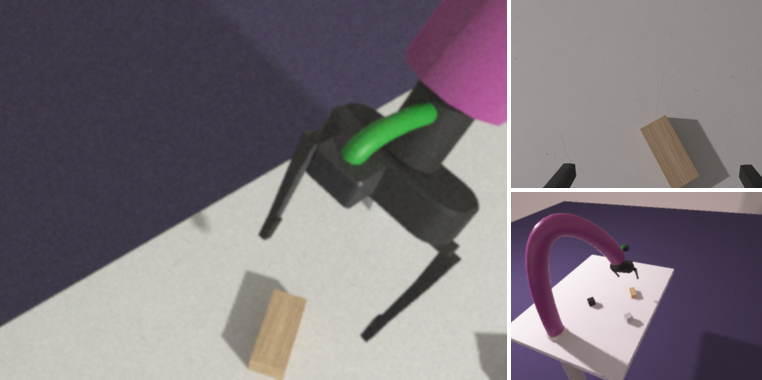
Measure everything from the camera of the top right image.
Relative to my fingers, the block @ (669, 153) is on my right.
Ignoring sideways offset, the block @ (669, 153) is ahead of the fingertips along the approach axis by 3.6 in.
